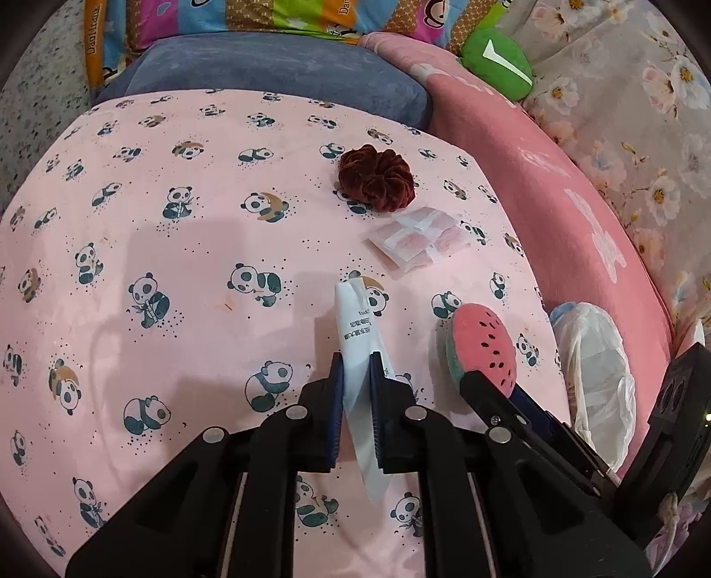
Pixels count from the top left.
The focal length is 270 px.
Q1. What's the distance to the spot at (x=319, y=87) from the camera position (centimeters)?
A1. Depth: 44.6 cm.

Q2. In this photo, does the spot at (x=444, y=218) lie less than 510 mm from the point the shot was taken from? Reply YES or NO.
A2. YES

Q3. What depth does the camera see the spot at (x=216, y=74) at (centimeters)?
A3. It's 32.3 cm away.

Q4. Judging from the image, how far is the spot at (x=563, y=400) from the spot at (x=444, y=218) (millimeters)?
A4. approx 235 mm

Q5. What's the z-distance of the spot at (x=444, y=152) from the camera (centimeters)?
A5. I'd estimate 36.0 cm.

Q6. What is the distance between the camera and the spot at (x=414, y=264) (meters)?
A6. Looks like 0.217 m.

